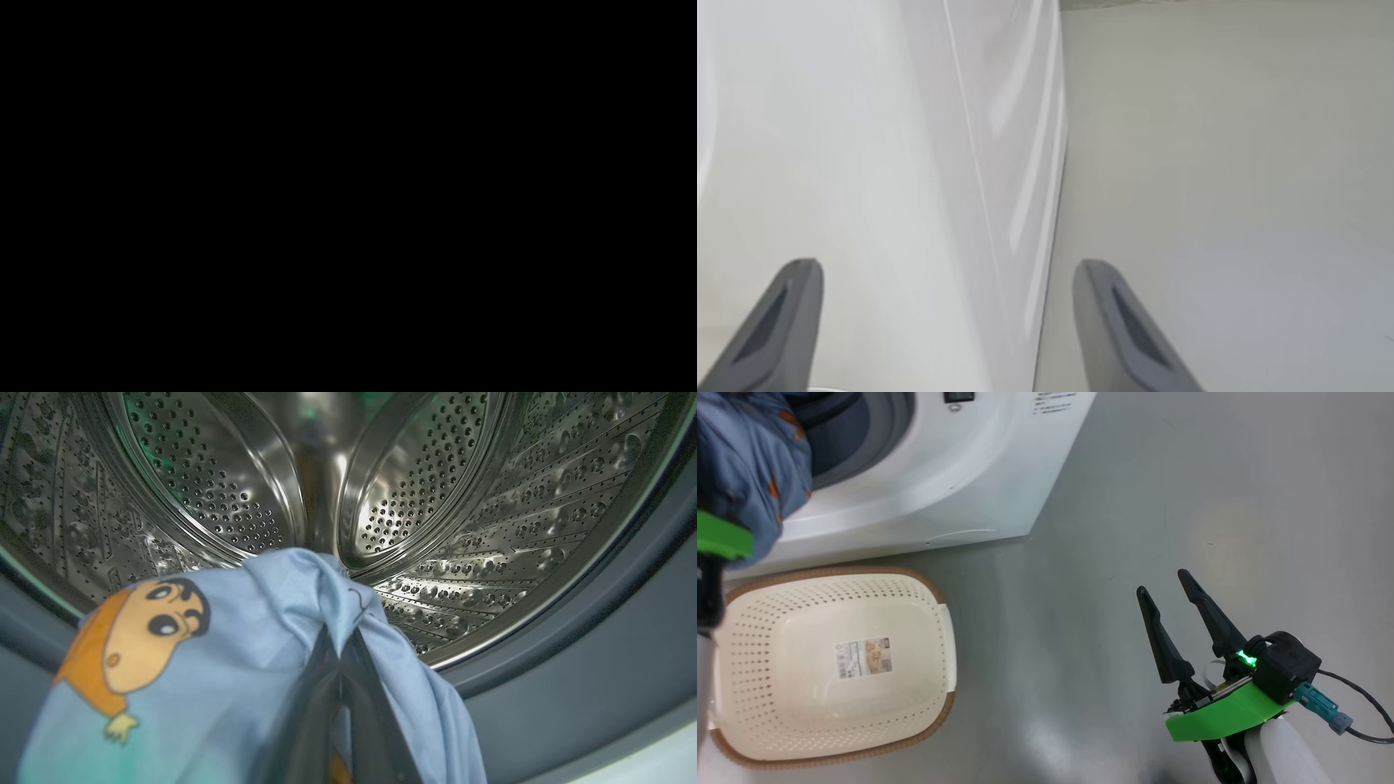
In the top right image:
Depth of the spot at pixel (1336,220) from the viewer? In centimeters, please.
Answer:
57
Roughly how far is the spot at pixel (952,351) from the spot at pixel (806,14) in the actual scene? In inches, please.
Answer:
7
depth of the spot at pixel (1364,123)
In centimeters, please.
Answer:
66
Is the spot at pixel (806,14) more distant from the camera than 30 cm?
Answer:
No
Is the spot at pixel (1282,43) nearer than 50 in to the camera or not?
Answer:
Yes
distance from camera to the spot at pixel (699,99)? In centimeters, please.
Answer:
23
